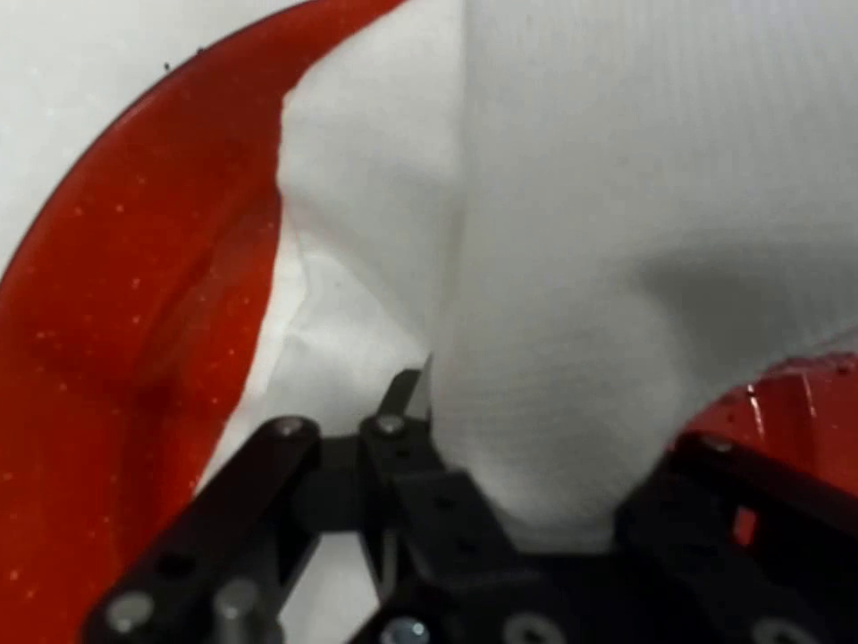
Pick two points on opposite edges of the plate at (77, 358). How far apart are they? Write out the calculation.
Real size: about 6.3 cm
Opposite edges: (15, 253), (253, 351)
Size in pixels = sqrt((253 - 15)^2 + (351 - 253)^2) = 257 px
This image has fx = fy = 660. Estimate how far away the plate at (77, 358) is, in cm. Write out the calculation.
Depth = focal length * real size / size in pixels = 660 * 6.3 / 257 = 16.2 cm
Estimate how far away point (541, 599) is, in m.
0.075
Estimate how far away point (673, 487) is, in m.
0.108
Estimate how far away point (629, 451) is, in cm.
10.4
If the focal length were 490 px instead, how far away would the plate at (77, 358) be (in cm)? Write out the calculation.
Depth = focal length * real size / size in pixels = 490 * 6.3 / 257 = 12.0 cm
